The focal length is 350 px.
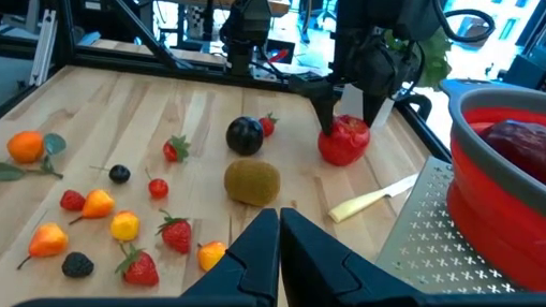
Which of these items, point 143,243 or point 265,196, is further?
point 265,196

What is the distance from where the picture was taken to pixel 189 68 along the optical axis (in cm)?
74.5

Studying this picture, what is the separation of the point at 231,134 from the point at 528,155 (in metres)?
0.378

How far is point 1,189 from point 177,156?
0.214 metres

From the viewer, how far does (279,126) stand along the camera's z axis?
25.24 inches

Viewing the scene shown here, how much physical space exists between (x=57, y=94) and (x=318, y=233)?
25.80 inches

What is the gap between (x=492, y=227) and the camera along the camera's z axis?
0.216 metres

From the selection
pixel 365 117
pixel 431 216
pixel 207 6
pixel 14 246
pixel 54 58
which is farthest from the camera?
pixel 207 6

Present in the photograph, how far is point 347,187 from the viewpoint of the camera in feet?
1.706

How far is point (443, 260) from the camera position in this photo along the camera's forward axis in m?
0.234

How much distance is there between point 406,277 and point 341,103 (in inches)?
19.12

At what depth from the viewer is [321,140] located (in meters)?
0.548

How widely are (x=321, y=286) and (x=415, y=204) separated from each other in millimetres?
242

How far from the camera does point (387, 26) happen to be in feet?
1.393

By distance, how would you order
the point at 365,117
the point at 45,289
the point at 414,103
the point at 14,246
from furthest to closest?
the point at 414,103 → the point at 365,117 → the point at 14,246 → the point at 45,289

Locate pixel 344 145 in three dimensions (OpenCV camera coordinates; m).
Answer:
(0.107, -0.012, 0.532)

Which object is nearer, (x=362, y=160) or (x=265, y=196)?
(x=265, y=196)

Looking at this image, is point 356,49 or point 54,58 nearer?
point 356,49

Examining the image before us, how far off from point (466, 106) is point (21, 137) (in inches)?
19.05

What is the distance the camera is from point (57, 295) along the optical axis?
11.78 inches

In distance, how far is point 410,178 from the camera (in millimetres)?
569

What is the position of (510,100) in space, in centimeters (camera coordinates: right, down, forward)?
(19.5, -4.3, 29.9)

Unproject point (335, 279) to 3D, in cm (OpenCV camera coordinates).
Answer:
(1.1, 2.3, 6.4)
